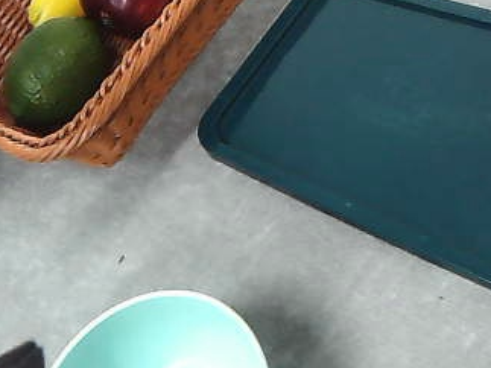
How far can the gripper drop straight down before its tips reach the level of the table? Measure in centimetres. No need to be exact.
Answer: 22
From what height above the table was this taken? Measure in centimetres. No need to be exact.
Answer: 33
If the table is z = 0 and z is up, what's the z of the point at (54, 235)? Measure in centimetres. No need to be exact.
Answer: 0
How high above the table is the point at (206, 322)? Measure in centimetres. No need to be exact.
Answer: 4
